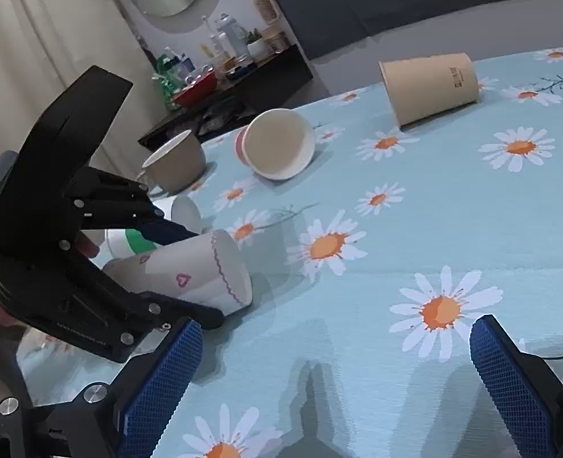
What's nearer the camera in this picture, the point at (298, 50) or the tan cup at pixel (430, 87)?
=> In this photo, of the point at (298, 50) and the tan cup at pixel (430, 87), the one closer to the camera is the tan cup at pixel (430, 87).
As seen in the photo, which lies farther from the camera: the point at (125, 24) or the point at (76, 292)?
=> Out of the point at (125, 24) and the point at (76, 292), the one further from the camera is the point at (125, 24).
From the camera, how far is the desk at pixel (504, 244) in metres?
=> In camera coordinates, the desk at pixel (504, 244) has a depth of 0.157 meters.
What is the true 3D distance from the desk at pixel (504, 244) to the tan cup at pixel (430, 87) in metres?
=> As the crow flies, the desk at pixel (504, 244) to the tan cup at pixel (430, 87) is 0.182 meters.
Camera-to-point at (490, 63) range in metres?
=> The z-distance from the camera to the point at (490, 63) is 0.350 meters.
